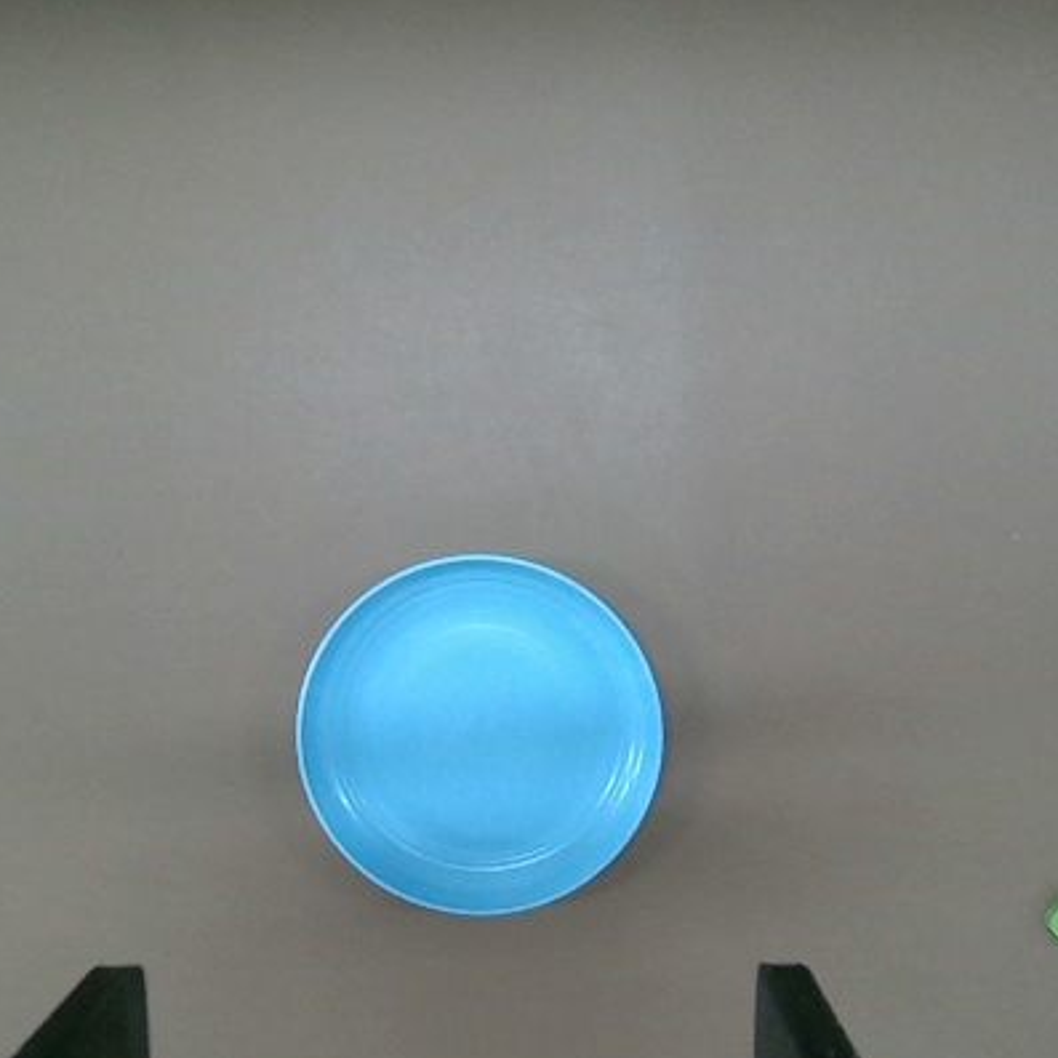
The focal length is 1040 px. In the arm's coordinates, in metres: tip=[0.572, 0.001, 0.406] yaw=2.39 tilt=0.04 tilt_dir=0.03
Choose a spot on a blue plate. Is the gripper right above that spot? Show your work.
Blue plate: at (478, 704)
Where the gripper would land: (522, 625)
Error right in the image ≈ -0.026 m
Error up in the image ≈ -0.044 m
Image right, in the arm's axes = (cos(yaw), sin(yaw)) = (cos(2.39), sin(2.39)) = (-0.731, 0.683)
Image up, in the arm's axes = (-sin(yaw), cos(yaw)) = (-0.683, -0.731)
Move = error right * image right + error up * image up = -0.026 * (-0.731, 0.683) + (-0.044) * (-0.683, -0.731) = (0.049, 0.014) m
Goal = tip + move = (0.572, 0.001) + (0.049, 0.014) = (0.621, 0.015) m
Length of the move = sqrt(0.049^2 + 0.014^2) = 0.051 m
Lined up (within 0.02 m)? 0.051 >= 0.02, so no
